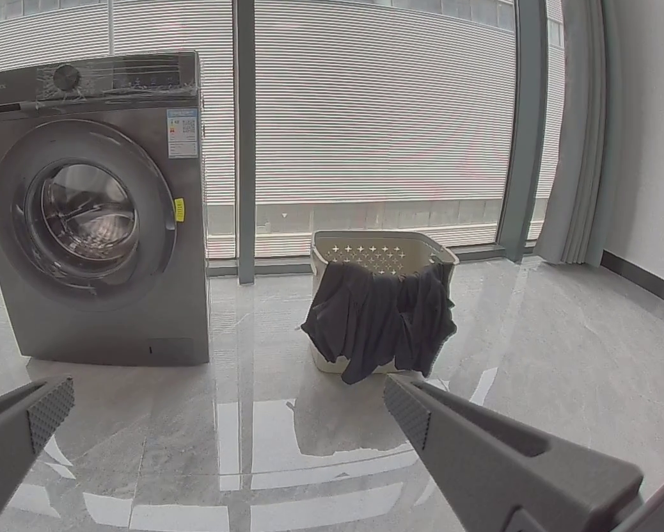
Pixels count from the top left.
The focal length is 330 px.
Question: From the camera, how far is the machine at <98, 205>? A rough figure will do.
Answer: Around 26 inches

Question: which one closer to camera, the point at <435, 175> or the point at <364, 345>?
Answer: The point at <364, 345>

Question: Give me the range from the camera to the point at <75, 345>. A rough figure will do.
Answer: Around 30 inches

Question: camera to the point at <363, 47> distance pls
A rough figure will do.
Answer: Around 51 inches

Question: In three-dimensional space, how far apart are the point at <364, 345> and the machine at <98, 205>? A rough figure will do.
Answer: Around 29 inches

